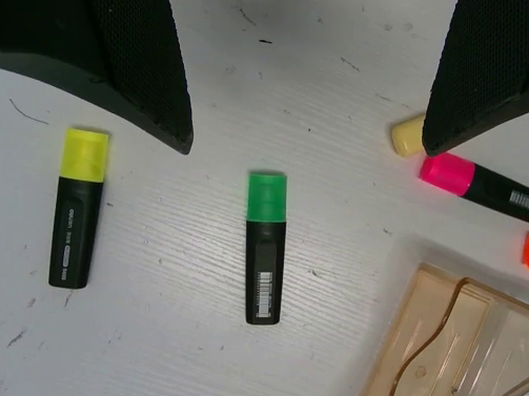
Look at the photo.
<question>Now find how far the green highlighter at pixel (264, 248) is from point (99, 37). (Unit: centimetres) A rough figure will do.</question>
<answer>around 21 cm</answer>
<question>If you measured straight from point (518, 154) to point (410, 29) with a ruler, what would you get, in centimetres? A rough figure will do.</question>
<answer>around 13 cm</answer>
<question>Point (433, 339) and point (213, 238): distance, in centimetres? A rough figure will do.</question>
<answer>around 18 cm</answer>
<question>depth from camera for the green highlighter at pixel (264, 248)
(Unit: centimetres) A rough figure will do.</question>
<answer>around 28 cm</answer>
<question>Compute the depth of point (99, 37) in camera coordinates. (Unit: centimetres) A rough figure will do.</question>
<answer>around 8 cm</answer>
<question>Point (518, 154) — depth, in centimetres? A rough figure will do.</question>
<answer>around 30 cm</answer>
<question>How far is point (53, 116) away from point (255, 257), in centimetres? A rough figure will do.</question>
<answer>around 17 cm</answer>
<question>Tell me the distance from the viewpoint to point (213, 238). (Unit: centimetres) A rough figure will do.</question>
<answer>around 29 cm</answer>
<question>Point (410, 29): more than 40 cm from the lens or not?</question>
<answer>nope</answer>
